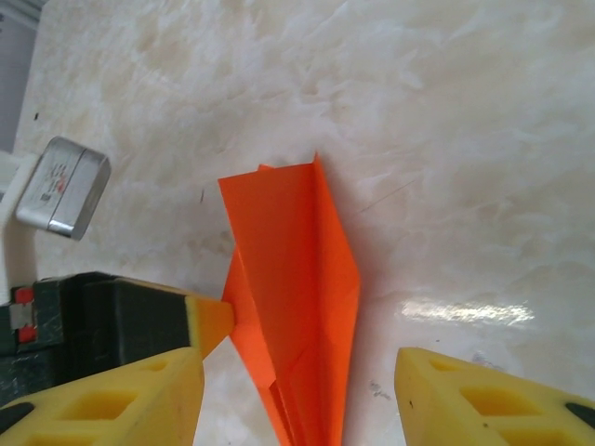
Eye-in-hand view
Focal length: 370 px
Between the point at (218, 248) and the point at (577, 49), what's closest to the camera?
(A) the point at (577, 49)
(B) the point at (218, 248)
A

The point at (218, 248) and the point at (46, 98): distance?
(A) 448 mm
(B) 204 mm
(C) 985 mm
A

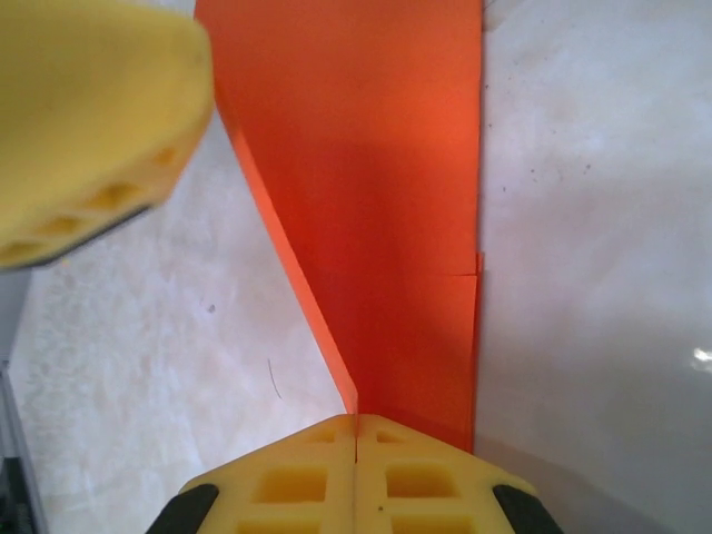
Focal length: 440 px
Between the point at (241, 225) and the point at (547, 27), what's closest to the camera?
(A) the point at (241, 225)
(B) the point at (547, 27)
B

The point at (547, 27) and the point at (62, 442): distance?
(A) 341 mm
(B) 180 mm
A

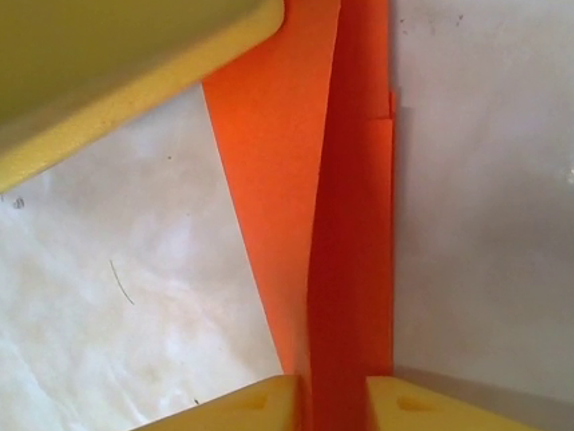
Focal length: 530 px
Between the point at (558, 288) and the point at (183, 271), what's closest to the camera?
(A) the point at (183, 271)
(B) the point at (558, 288)
B

The point at (533, 138) and the point at (266, 149): distance?
(A) 49 mm
(B) 122 mm
(C) 191 mm
(D) 78 mm
A

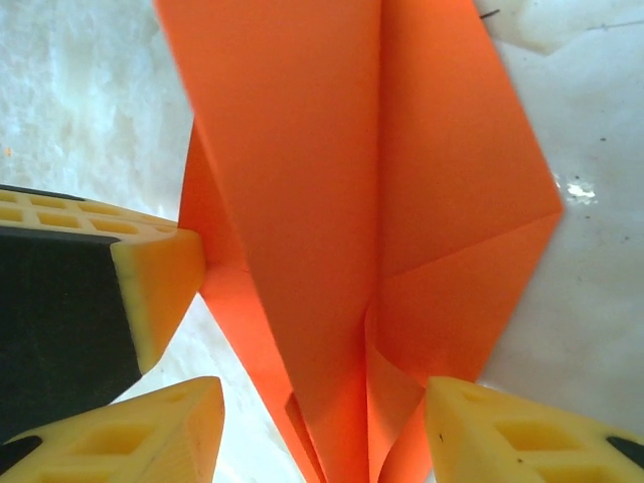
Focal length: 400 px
The point at (349, 89) and the point at (50, 338): distance?
(A) 81 mm
(B) 157 mm
(C) 22 mm
(D) 42 mm
A

